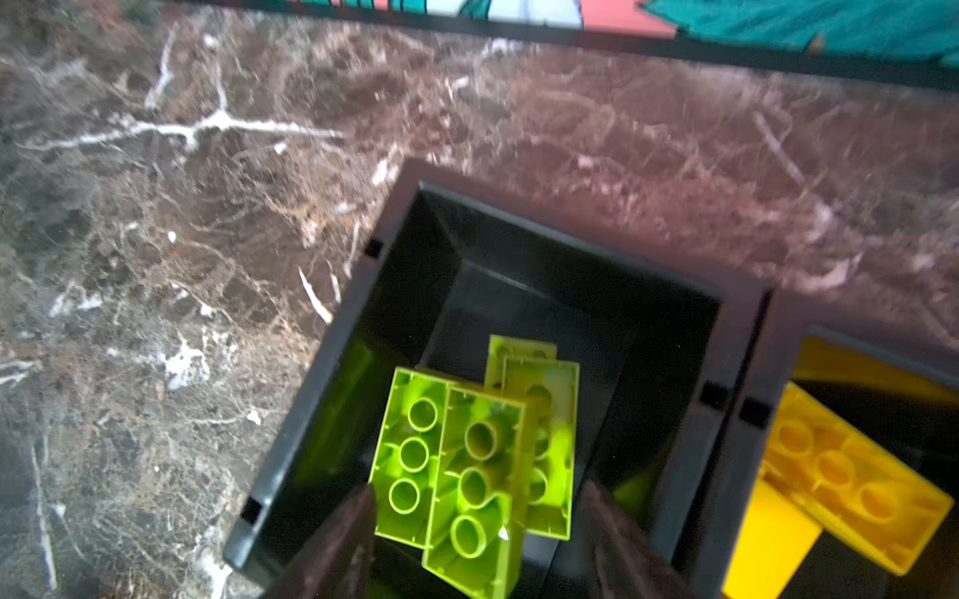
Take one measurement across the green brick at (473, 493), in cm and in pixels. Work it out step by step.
Actual span ≈ 3.5 cm
Opposite edges: (435, 488), (527, 502)
Span in pixels = sqrt((527 - 435)^2 + (502 - 488)^2) = 93 px
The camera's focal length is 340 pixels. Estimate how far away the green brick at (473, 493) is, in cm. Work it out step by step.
Depth = focal length * actual span / span in pixels = 340 * 3.5 / 93 = 12.8 cm
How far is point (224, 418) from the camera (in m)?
0.203
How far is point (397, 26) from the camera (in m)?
0.231
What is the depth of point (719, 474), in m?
0.088
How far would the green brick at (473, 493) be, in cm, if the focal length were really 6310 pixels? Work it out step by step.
Depth = focal length * actual span / span in pixels = 6310 * 3.5 / 93 = 237.5 cm
